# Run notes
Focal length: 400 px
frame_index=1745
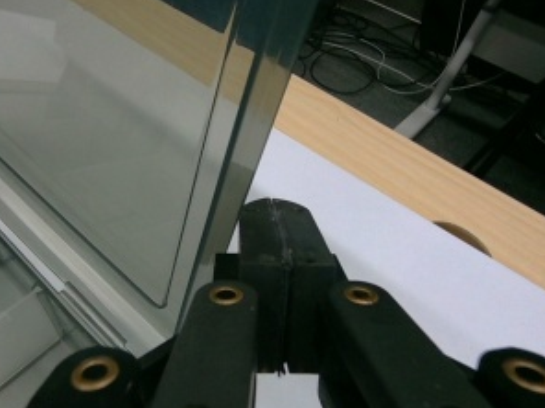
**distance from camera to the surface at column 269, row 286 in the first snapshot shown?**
It's 7.9 cm away.

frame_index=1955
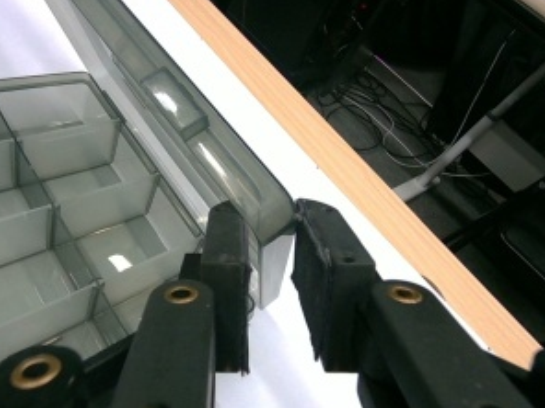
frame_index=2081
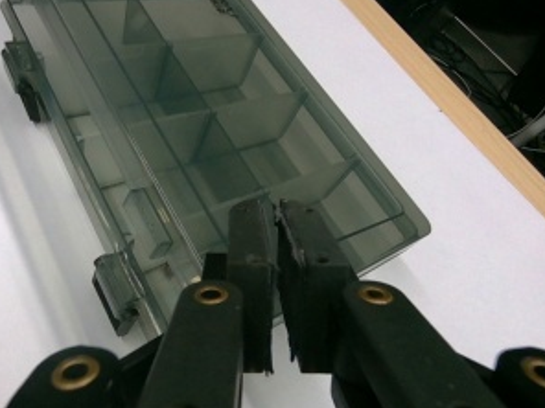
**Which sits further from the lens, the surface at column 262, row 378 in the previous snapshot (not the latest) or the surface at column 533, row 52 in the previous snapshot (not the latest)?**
The farther one is the surface at column 533, row 52 in the previous snapshot (not the latest).

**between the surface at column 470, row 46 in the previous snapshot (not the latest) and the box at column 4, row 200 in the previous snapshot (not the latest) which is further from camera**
It would be the surface at column 470, row 46 in the previous snapshot (not the latest).

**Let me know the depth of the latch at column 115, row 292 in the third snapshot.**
14.0 cm from the camera.

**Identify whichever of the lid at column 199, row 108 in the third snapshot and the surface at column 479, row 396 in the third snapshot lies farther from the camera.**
The more distant is the lid at column 199, row 108 in the third snapshot.

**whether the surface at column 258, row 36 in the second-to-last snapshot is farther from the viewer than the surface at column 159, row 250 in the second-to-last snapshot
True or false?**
true

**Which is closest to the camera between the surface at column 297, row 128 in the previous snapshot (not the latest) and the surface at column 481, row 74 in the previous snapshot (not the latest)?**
I'd say the surface at column 297, row 128 in the previous snapshot (not the latest).

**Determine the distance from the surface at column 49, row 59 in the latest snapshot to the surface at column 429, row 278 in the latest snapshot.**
It comes to 23.4 cm.

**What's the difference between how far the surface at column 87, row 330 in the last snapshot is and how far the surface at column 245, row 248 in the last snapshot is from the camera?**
The surface at column 87, row 330 in the last snapshot is 7.4 cm farther back.

